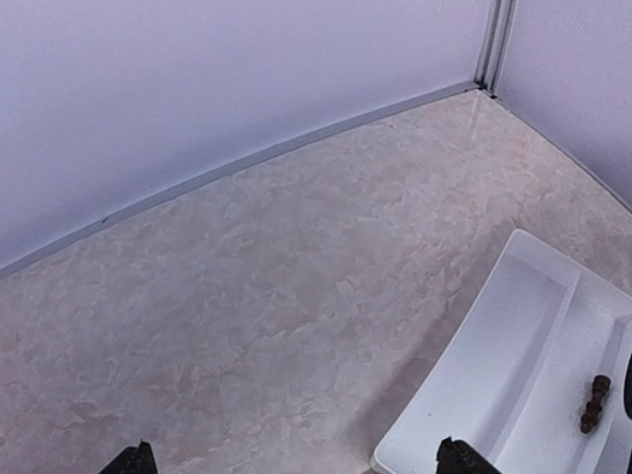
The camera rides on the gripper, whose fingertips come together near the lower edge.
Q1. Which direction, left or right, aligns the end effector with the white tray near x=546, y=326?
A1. right

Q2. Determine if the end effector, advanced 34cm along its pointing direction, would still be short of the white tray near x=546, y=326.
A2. no

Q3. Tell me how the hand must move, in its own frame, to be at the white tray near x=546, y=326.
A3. right: 24.2cm; down: 12.4cm; forward: 22.1cm

